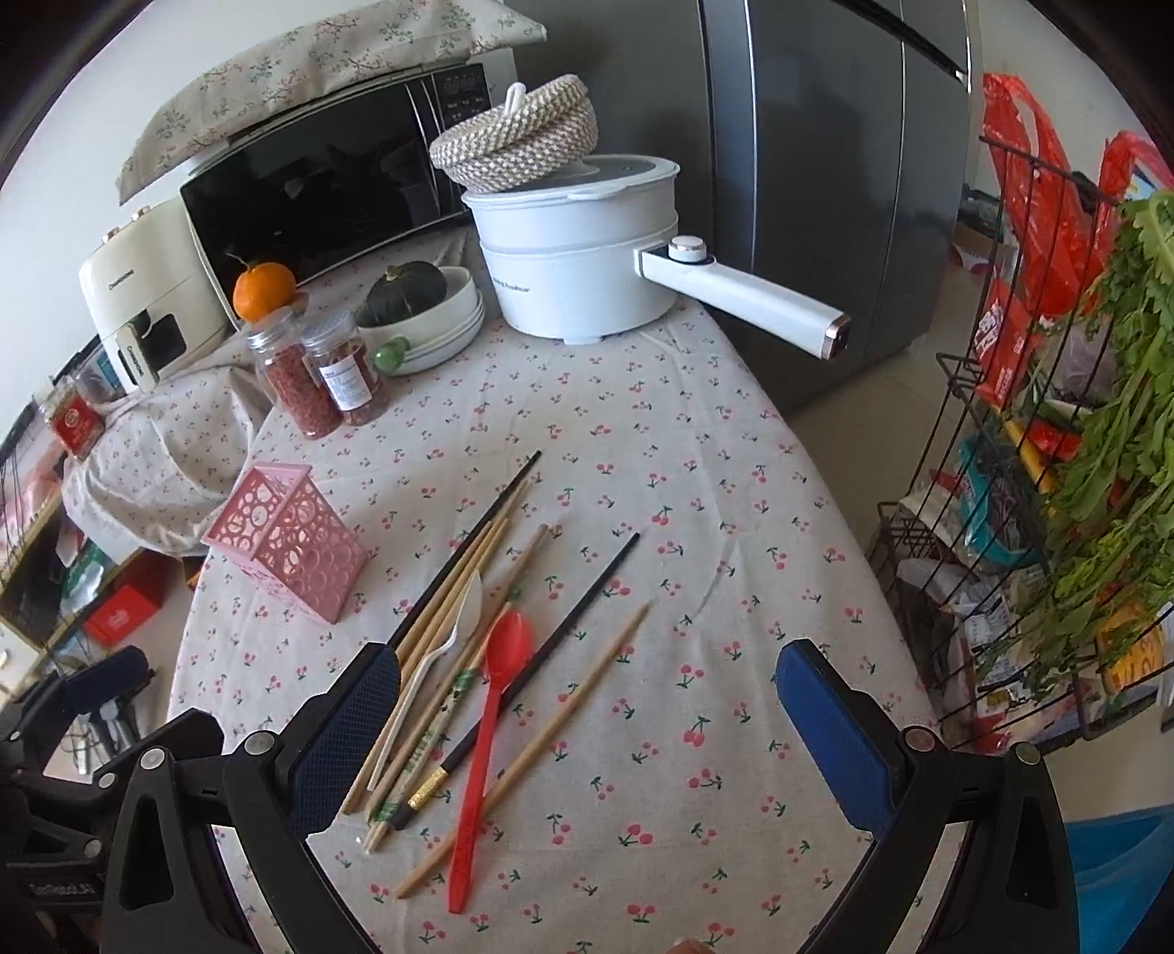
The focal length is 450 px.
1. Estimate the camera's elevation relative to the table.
10.0 inches
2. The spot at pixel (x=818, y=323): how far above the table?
3.9 inches
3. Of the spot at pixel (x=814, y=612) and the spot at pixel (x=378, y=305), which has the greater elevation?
the spot at pixel (x=378, y=305)
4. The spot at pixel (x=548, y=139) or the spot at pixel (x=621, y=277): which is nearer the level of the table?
the spot at pixel (x=621, y=277)
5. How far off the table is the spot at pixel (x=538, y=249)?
4.9 inches
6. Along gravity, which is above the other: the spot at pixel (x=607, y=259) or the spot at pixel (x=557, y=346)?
the spot at pixel (x=607, y=259)
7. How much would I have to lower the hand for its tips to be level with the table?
5.1 inches
